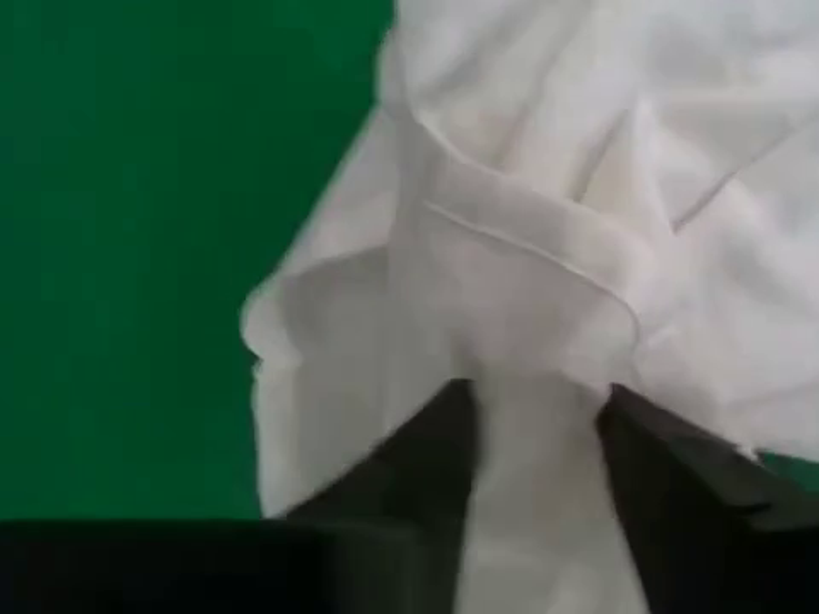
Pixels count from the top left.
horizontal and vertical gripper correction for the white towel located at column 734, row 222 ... right: 4 centimeters, up: 3 centimeters
